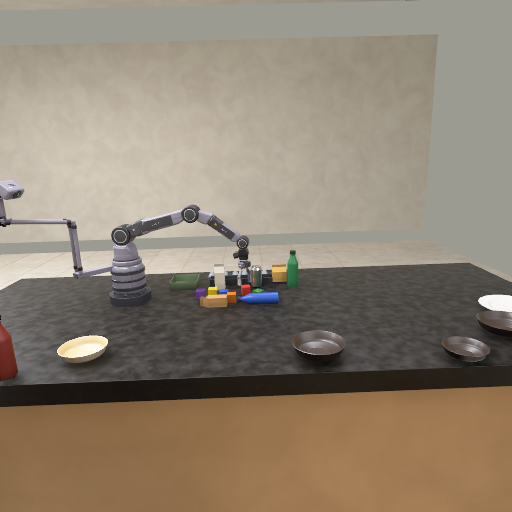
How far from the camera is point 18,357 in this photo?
1.449 metres

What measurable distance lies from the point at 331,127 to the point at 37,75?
581.9 cm

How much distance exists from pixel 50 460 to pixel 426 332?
4.897ft

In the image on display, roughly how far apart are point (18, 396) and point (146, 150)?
7290 millimetres

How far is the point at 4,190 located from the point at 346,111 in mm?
7426

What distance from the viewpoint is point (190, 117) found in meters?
7.804

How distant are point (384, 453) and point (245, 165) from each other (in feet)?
23.389

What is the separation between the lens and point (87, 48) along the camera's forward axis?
745.9 cm

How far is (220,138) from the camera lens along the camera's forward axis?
7914mm

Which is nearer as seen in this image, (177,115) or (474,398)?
(474,398)

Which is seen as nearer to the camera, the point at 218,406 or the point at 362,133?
the point at 218,406

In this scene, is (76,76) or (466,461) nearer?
(466,461)

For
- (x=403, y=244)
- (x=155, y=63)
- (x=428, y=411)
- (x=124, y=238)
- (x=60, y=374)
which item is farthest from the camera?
(x=155, y=63)

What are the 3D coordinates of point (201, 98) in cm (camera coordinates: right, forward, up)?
(-107.5, 772.3, 310.7)

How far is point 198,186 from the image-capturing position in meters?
8.134

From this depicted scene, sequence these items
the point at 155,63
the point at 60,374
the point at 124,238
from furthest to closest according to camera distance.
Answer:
the point at 155,63 > the point at 124,238 > the point at 60,374

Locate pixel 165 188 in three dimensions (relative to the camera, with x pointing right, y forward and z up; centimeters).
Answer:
(-187.8, 812.7, 140.1)

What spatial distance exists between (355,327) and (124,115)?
7.512 meters

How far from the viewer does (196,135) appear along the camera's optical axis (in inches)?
310.59

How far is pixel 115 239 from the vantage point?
74.52 inches

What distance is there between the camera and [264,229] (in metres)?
8.387

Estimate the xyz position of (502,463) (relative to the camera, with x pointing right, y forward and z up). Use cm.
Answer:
(92.8, 147.4, -78.1)

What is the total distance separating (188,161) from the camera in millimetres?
8008
